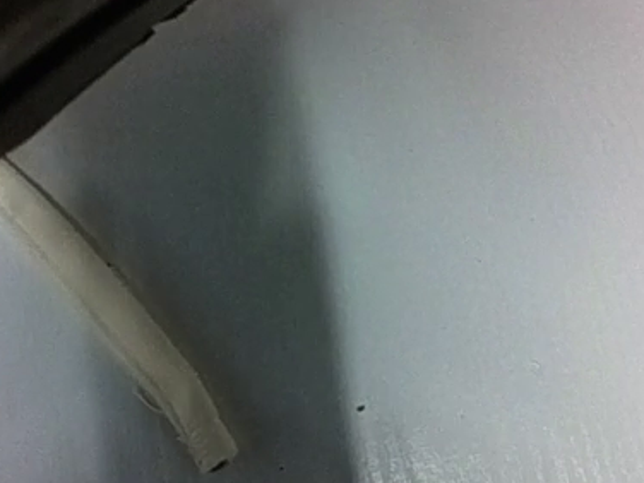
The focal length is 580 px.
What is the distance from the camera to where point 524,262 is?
0.12m

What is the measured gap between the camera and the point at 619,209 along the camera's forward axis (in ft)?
0.40

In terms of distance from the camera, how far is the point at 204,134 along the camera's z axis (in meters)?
0.13

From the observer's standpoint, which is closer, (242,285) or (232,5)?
(242,285)

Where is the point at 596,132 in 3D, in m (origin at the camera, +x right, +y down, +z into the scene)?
(0.066, -0.026, 0.129)

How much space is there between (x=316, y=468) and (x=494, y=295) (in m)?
0.05

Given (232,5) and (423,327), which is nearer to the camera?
(423,327)

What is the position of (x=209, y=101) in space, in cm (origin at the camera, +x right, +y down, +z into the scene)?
(-2.6, -3.3, 13.2)

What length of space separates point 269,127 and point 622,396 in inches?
3.82

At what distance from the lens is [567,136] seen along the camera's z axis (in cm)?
12.8

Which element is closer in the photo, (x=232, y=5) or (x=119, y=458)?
(x=119, y=458)

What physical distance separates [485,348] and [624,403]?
3.3 cm

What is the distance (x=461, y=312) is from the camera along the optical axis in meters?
0.12

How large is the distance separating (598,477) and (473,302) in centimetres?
4.6

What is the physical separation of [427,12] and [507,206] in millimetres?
55

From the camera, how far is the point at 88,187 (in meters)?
0.13

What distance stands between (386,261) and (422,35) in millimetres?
59

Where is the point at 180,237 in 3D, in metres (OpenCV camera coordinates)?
(-0.030, -0.001, 0.121)

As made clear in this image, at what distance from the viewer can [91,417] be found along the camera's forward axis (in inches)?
4.29

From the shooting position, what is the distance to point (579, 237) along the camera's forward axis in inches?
4.73

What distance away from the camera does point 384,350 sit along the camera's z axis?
11.3cm
